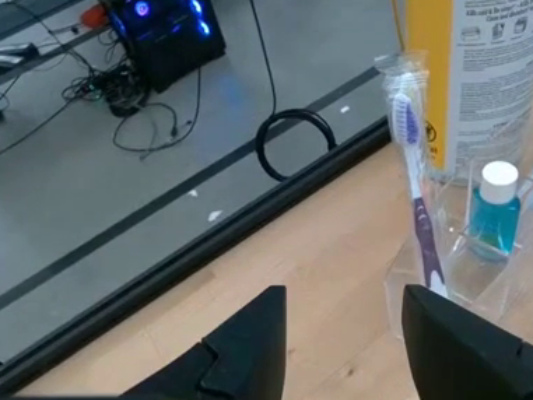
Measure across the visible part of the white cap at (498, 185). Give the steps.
Physical span ≈ 2.9 cm
Edge pixels: (496, 202), (502, 161)
Apparent span = √((502 − 496)² + (202 − 161)²) = 41 px
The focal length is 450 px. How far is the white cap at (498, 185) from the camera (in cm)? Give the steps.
Depth = focal length × physical span ÷ apparent span = 450 × 2.9 ÷ 41 = 31.8 cm
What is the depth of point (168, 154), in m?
1.987
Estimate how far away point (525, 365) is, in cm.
6.6
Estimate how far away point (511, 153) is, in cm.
40.0
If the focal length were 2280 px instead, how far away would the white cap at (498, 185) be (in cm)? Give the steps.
Depth = focal length × physical span ÷ apparent span = 2280 × 2.9 ÷ 41 = 161.3 cm
